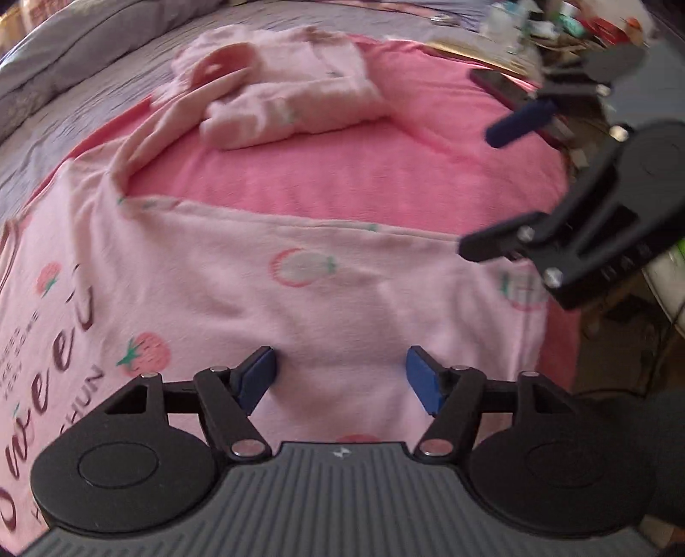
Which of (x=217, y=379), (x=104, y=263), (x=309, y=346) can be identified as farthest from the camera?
(x=104, y=263)

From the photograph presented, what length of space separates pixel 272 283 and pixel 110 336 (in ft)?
0.359

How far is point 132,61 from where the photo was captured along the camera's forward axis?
0.482 m

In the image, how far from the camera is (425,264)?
181 millimetres

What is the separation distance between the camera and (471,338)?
0.155 meters

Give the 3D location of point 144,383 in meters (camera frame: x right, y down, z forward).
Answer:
(-0.062, 0.033, 0.081)

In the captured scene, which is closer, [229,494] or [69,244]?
[229,494]

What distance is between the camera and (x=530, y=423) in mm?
61

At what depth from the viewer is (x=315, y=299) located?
0.171 m

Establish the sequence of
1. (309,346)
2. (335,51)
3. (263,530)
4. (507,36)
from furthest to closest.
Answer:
(507,36) > (335,51) > (309,346) > (263,530)

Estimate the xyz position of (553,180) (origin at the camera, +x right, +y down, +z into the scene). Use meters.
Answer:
(0.195, -0.091, 0.242)

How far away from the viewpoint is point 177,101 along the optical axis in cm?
26.0

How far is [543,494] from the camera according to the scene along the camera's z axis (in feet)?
0.130

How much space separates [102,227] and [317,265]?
0.564 ft

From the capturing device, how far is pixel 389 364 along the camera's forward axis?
152 mm

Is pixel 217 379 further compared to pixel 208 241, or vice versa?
pixel 208 241

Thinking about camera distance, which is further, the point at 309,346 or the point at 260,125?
the point at 260,125

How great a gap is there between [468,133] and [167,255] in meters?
0.286

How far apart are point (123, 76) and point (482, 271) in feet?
2.340

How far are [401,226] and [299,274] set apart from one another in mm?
76

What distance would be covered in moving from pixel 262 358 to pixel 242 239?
0.090 metres

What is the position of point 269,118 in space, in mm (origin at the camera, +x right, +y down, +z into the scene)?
(-65, -139, 249)

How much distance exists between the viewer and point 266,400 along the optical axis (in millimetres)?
142
